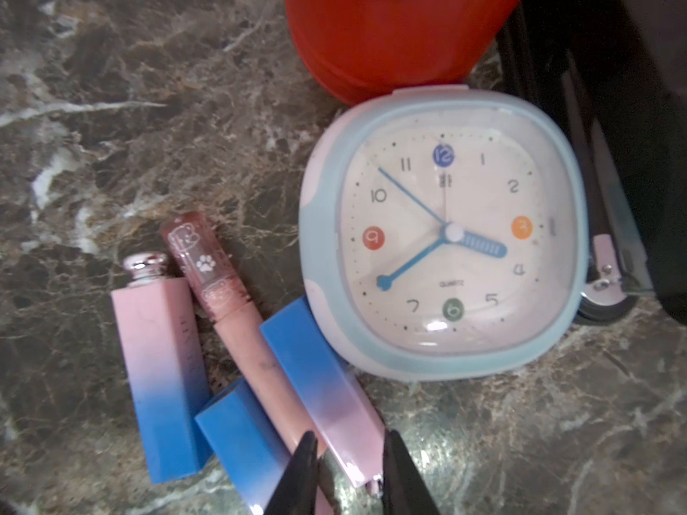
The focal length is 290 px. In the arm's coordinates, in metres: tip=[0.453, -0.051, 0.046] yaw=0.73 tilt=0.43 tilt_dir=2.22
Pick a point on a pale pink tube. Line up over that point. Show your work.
Pale pink tube: pixel (202, 258)
Where the gripper would land: (349, 398)
Error right in the image ≈ -0.058 m
Error up in the image ≈ 0.049 m
Image right, in the arm's axes = (cos(yaw), sin(yaw)) = (cos(0.73), sin(0.73)) = (0.745, 0.667)
Image up, in the arm's axes = (-sin(yaw), cos(yaw)) = (-0.667, 0.745)
Move = error right × image right + error up × image up = -0.058 × (0.745, 0.667) + 0.049 × (-0.667, 0.745) = (-0.076, -0.002) m
New position = tip + move = (0.453, -0.051) + (-0.076, -0.002) = (0.377, -0.053) m
Distance to move = √((-0.076)² + (-0.002)²) = 0.076 m
Lined up already (within 0.02 m)? 0.076 ≥ 0.02, so no
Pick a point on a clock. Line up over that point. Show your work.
Clock: pixel (442, 215)
Where the gripper would land: (349, 398)
Error right in the image ≈ 0.031 m
Error up in the image ≈ 0.065 m
Image right, in the arm's axes = (cos(yaw), sin(yaw)) = (cos(0.73), sin(0.73)) = (0.745, 0.667)
Image up, in the arm's axes = (-sin(yaw), cos(yaw)) = (-0.667, 0.745)
Move = error right × image right + error up × image up = 0.031 × (0.745, 0.667) + 0.065 × (-0.667, 0.745) = (-0.020, 0.069) m
New position = tip + move = (0.453, -0.051) + (-0.020, 0.069) = (0.433, 0.018) m
Distance to move = √((-0.020)² + 0.069²) = 0.072 m
Lined up already (within 0.02 m)? 0.072 ≥ 0.02, so no
